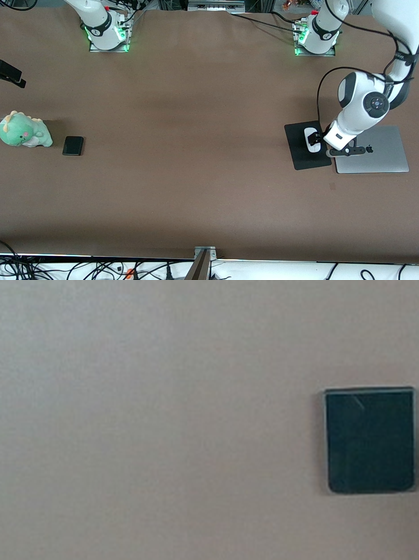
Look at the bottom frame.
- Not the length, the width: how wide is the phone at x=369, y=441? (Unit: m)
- approx. 0.074 meters
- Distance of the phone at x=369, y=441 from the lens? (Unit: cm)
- approx. 56.6 centimeters
